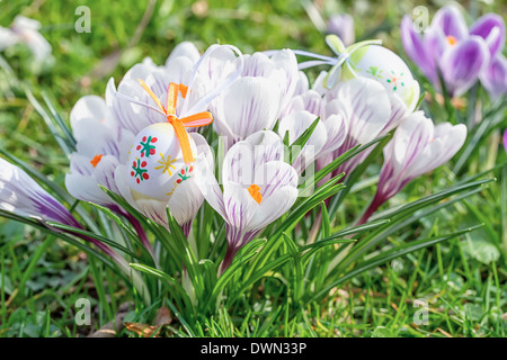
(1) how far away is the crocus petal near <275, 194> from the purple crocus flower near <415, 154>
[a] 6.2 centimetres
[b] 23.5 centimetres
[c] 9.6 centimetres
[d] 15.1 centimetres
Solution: [c] 9.6 centimetres
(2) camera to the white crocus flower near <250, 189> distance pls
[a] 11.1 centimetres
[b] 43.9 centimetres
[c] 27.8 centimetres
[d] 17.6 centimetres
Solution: [b] 43.9 centimetres
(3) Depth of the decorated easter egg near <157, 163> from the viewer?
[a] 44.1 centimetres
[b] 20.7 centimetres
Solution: [a] 44.1 centimetres
